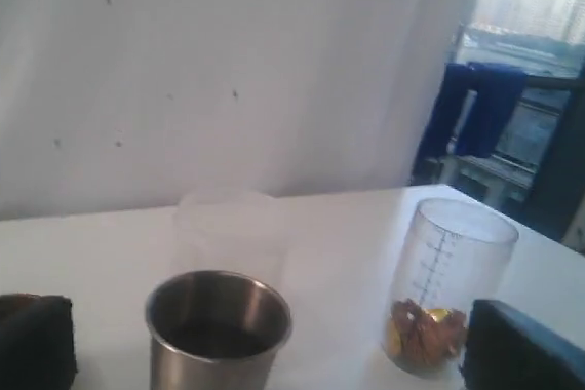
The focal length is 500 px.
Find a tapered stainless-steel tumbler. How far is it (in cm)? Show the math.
Location: (218, 367)
Endpoints: (150, 364), (272, 364)
Size in pixels = 272 − 150 = 122 px
Real size ≈ 7.0 cm
Depth = focal length × real size ÷ size in pixels = 500 × 7.0 ÷ 122 = 28.7 cm
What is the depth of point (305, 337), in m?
0.479
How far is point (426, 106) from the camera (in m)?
0.909
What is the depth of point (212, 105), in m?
0.692
